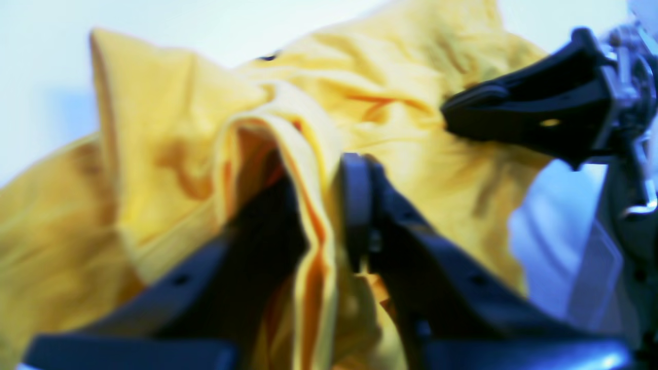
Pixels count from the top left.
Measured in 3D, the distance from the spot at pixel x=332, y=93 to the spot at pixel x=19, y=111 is 0.15 m.
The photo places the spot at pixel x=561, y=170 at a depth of 0.23 m.
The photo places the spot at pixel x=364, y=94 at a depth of 0.16 m.
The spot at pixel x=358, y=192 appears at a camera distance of 0.09 m.
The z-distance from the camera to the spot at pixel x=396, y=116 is 0.16 m.
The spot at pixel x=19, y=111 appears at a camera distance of 0.12 m.
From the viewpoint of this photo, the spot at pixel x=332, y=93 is 0.15 m away.
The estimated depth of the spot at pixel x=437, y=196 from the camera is 0.16 m.
